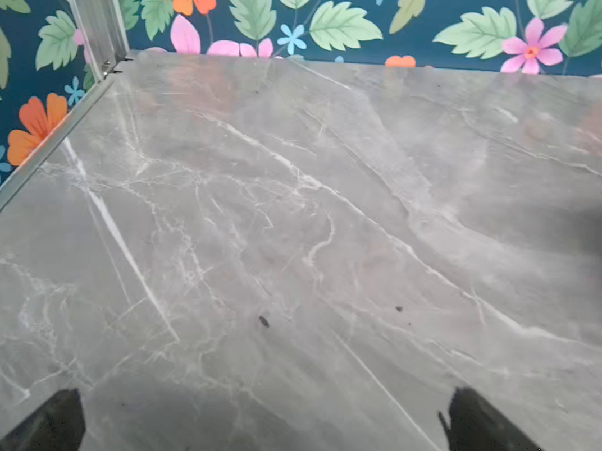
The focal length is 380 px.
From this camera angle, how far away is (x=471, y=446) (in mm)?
93

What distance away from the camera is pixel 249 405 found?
175 mm

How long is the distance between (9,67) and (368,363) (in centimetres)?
38.0

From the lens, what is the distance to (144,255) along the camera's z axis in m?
0.224

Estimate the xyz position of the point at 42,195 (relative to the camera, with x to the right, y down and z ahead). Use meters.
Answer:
(-0.186, -0.020, 0.254)

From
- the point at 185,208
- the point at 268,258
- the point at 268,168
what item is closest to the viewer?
the point at 268,258

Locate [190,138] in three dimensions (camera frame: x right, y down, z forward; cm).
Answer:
(-9.4, -6.8, 30.2)

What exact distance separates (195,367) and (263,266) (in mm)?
64

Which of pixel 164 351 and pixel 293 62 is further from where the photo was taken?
pixel 293 62

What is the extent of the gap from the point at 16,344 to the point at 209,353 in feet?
0.326

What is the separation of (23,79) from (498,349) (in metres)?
0.429

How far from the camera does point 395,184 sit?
0.275 meters

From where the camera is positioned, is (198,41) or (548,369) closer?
(548,369)

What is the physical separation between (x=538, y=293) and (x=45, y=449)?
0.767 ft

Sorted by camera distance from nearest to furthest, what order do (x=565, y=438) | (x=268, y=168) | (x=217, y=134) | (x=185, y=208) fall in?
(x=565, y=438) → (x=185, y=208) → (x=268, y=168) → (x=217, y=134)

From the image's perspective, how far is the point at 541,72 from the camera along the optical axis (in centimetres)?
42.8

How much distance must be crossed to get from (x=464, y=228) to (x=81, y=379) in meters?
0.231

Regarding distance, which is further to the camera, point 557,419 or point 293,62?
point 293,62

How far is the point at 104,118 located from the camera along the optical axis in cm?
31.7

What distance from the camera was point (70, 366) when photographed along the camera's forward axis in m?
0.180

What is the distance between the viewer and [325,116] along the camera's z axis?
1.082 feet

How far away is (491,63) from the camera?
425 mm

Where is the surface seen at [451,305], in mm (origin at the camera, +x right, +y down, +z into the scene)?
(79, 39, 214)
